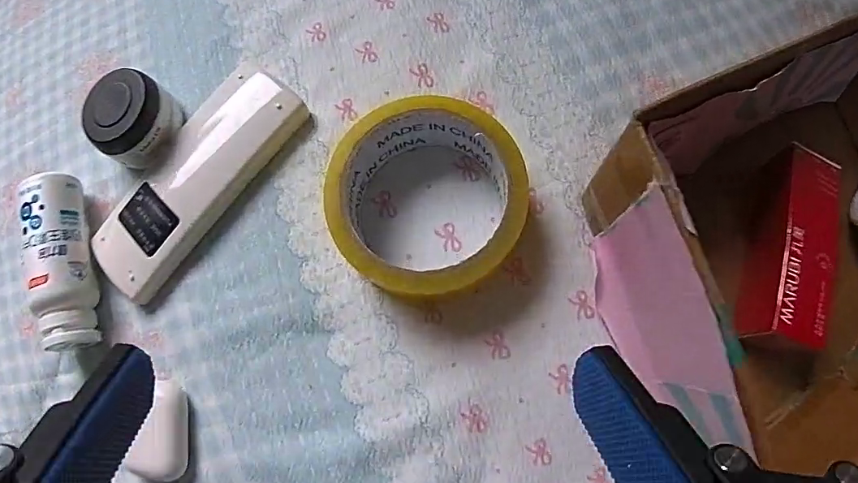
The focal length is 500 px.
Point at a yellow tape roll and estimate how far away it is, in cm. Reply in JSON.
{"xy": [429, 183], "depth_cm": 26.5}
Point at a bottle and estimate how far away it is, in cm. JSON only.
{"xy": [63, 290], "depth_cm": 24.7}
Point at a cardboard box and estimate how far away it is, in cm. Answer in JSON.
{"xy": [676, 191], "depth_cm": 14.3}
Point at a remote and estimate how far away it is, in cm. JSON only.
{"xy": [252, 114], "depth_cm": 27.7}
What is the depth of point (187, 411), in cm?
24.8
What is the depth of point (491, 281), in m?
0.245
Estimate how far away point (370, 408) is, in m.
0.237
